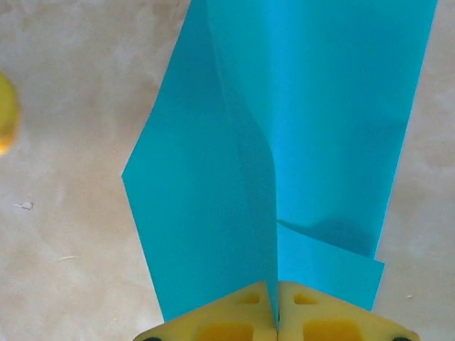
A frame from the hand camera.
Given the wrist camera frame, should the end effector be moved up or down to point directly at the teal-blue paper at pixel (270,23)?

up

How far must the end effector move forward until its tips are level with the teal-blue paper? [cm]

7.5 centimetres

